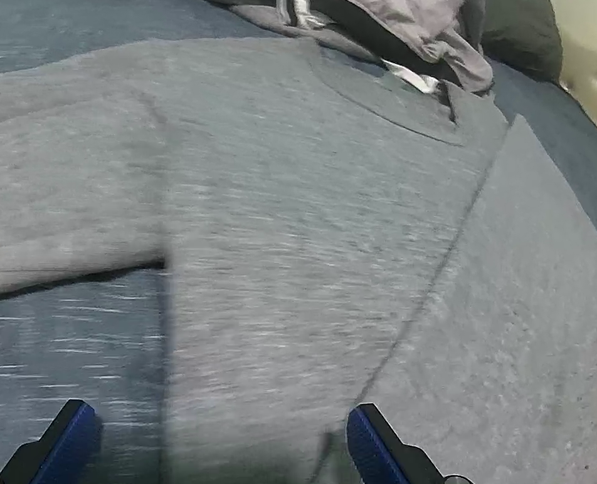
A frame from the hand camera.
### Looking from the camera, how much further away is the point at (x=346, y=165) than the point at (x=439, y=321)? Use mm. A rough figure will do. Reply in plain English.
Behind the point at (x=439, y=321), at a greater camera distance, sits the point at (x=346, y=165), by 47 mm.

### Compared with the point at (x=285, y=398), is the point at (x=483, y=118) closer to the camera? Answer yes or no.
no

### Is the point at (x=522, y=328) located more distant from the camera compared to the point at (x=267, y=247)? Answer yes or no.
yes

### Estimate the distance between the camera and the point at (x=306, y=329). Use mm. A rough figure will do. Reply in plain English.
The z-distance from the camera to the point at (x=306, y=329) is 146 mm.

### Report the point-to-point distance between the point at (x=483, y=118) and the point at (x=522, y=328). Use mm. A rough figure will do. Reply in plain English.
Measured in 3D, the distance from the point at (x=483, y=118) to the point at (x=522, y=328) is 257 mm.

